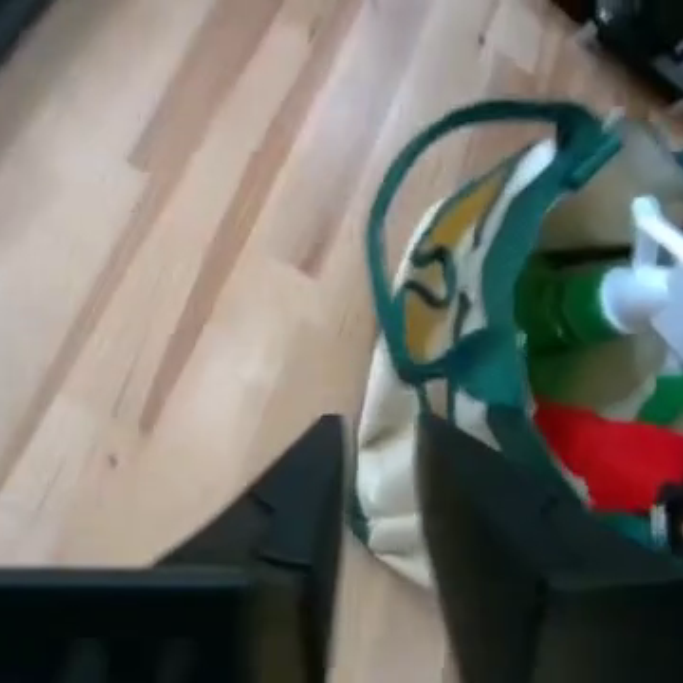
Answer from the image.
From the end effector fingertips to the green spray bottle at 664,313 it is 17 centimeters.
